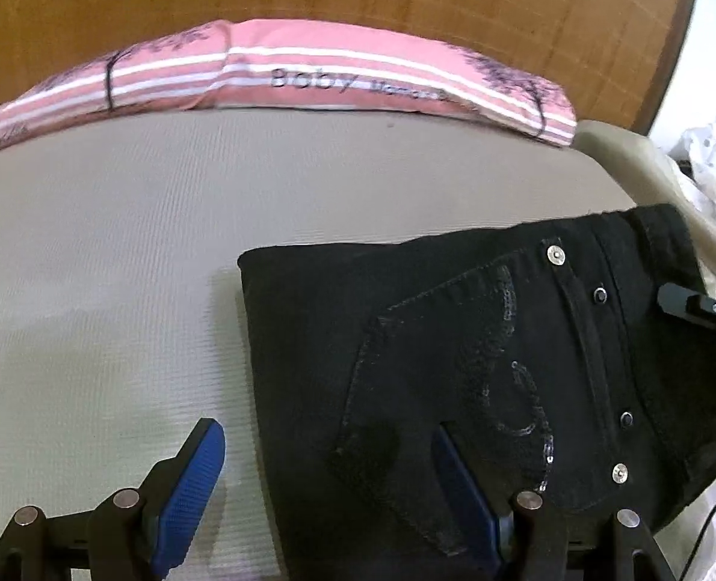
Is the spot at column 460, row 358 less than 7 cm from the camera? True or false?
False.
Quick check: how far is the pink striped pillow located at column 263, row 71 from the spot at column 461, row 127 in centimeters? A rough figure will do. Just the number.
26
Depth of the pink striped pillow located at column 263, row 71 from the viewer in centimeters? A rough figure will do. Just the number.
35
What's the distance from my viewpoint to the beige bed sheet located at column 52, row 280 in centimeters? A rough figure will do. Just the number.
19
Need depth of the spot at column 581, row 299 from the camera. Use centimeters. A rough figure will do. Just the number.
16
